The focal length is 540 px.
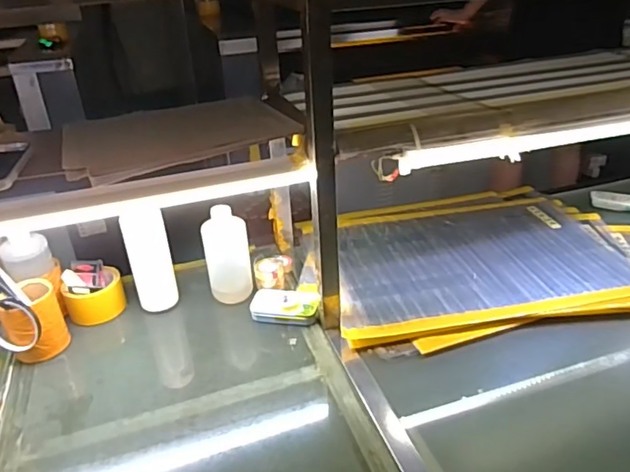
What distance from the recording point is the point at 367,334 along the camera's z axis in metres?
0.825

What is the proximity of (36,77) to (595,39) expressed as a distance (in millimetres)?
1779

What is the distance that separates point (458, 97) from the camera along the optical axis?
0.909 m

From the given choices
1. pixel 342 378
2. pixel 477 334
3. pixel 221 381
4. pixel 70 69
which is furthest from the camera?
pixel 70 69

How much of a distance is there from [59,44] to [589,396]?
165.6cm

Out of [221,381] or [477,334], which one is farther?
[221,381]

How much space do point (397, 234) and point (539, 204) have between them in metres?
0.346

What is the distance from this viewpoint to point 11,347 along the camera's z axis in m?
0.795

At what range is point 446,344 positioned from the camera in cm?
83.7

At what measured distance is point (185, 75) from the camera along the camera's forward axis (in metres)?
2.764

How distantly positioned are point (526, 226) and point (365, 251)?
346 millimetres

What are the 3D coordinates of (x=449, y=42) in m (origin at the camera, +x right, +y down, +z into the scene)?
(0.566, -0.814, 2.268)

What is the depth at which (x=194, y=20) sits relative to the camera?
2.409 metres

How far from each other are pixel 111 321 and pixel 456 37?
1878 millimetres

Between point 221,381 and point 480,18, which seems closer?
point 221,381

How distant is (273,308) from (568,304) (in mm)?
478

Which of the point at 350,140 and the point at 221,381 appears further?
the point at 221,381

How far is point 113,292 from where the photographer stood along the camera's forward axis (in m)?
0.914

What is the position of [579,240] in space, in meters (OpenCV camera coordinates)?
(0.524, 0.008, 1.073)

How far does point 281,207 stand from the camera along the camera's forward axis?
41.19 inches

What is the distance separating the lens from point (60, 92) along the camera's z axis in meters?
1.525

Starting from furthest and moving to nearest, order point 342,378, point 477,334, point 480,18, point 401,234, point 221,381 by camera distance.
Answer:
point 480,18
point 401,234
point 221,381
point 477,334
point 342,378

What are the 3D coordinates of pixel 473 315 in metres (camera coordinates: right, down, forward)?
(0.254, 0.127, 0.866)
